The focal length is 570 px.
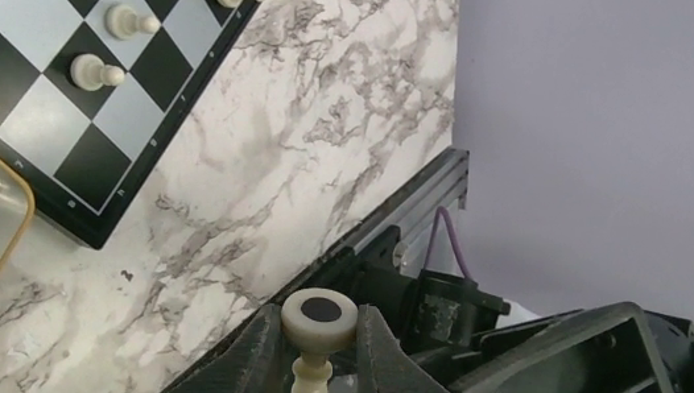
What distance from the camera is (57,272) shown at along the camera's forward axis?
0.935ft

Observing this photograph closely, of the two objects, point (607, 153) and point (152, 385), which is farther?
point (607, 153)

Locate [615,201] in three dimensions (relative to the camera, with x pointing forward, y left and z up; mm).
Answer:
(717, -337, -7)

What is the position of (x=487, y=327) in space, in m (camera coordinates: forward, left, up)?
(0.498, -0.124, -0.117)

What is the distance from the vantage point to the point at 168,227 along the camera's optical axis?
0.346 metres

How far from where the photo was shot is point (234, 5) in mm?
327

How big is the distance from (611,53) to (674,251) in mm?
258

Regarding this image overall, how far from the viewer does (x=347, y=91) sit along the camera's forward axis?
503 mm

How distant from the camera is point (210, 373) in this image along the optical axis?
9.4 cm

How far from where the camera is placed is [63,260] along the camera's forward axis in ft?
0.944

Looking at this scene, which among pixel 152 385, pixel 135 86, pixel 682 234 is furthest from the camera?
pixel 682 234

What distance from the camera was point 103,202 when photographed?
283mm

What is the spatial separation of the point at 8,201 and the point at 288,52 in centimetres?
24.4

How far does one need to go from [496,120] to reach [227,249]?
0.475 metres

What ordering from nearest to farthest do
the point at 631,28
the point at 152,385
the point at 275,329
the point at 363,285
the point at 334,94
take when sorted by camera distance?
the point at 275,329 < the point at 152,385 < the point at 334,94 < the point at 363,285 < the point at 631,28

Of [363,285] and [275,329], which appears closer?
[275,329]

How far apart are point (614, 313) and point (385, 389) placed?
0.386 feet

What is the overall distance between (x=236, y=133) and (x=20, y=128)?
0.523 feet

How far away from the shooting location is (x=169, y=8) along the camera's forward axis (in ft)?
0.975

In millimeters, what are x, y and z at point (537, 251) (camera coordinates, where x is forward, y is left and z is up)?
(802, -269, -78)

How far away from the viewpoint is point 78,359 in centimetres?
30.5

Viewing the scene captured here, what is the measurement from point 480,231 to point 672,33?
1.142ft

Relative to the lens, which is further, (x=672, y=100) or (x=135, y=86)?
(x=672, y=100)
